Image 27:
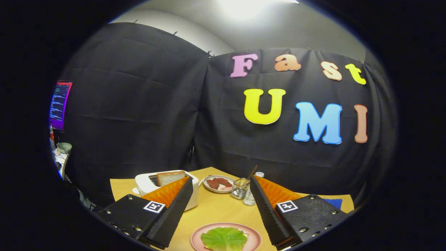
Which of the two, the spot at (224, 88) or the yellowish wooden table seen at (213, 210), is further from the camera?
the spot at (224, 88)
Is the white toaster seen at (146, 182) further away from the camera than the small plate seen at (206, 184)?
no
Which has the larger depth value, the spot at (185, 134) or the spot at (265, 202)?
the spot at (185, 134)
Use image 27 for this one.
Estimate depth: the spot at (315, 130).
0.500 m
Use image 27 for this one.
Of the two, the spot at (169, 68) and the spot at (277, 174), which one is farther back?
the spot at (169, 68)
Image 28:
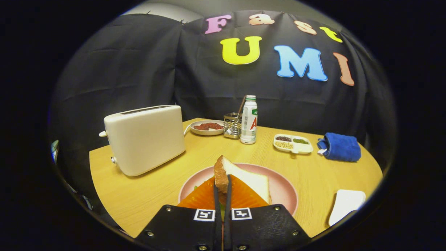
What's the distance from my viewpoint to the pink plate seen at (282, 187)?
0.164 m
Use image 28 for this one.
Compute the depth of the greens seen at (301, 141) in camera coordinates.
0.385 m
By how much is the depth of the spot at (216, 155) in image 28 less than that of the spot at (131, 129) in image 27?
0.246 m
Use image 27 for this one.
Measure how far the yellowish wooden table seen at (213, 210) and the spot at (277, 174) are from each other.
0.437 m
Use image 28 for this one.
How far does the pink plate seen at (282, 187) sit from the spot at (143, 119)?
0.309 m
